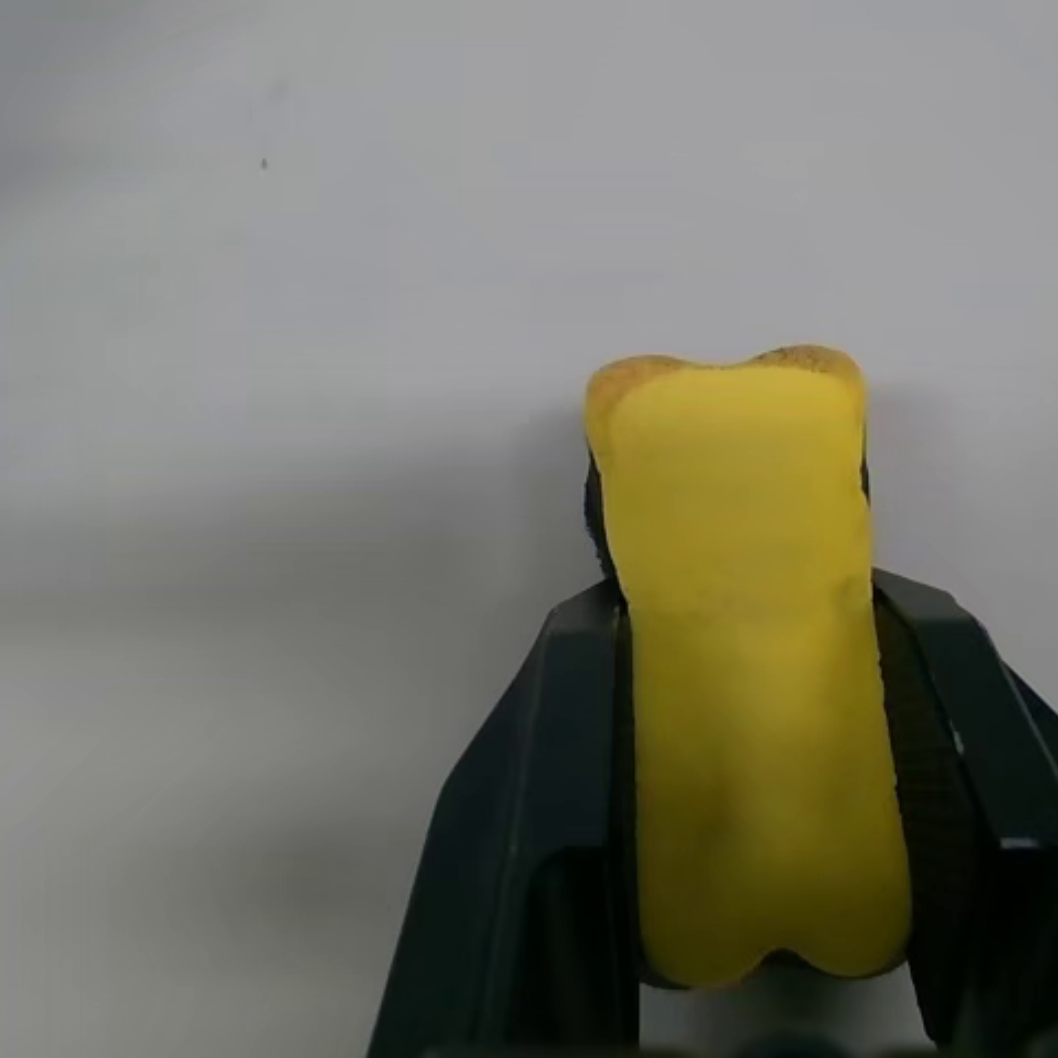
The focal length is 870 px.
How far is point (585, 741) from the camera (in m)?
0.07
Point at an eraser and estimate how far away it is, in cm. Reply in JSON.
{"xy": [746, 664], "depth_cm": 8.2}
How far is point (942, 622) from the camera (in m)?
0.08
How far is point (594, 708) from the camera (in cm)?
7.1
